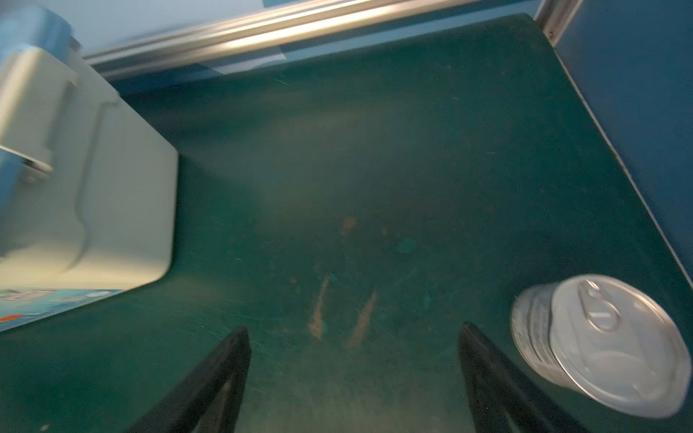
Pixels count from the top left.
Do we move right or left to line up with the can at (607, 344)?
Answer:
right
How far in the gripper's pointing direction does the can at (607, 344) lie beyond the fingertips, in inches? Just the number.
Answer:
1.5
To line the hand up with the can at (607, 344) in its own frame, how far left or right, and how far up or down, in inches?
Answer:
6.7 to the right / 2.5 down
